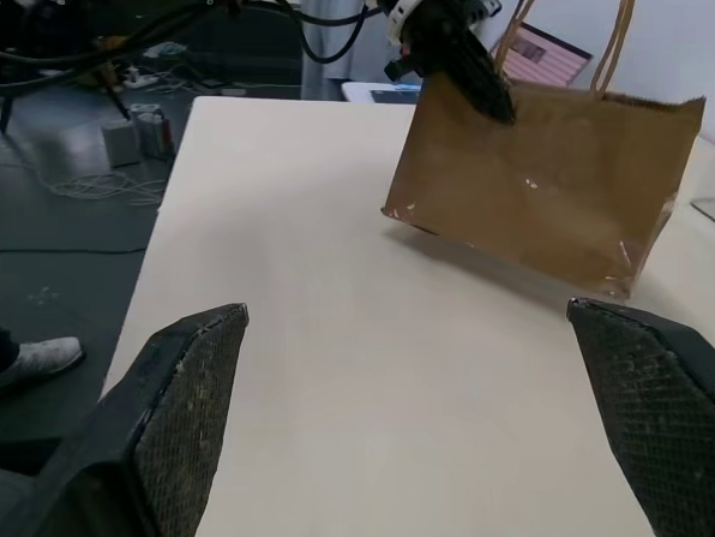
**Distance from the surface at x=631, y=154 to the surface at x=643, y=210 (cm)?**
3.8 cm

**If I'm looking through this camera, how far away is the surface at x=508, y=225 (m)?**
0.348 m

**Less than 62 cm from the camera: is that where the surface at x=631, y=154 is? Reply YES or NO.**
YES

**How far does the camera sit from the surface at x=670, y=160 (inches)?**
11.7 in

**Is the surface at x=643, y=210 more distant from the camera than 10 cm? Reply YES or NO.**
YES

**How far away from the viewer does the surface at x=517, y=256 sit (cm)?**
34.6 cm

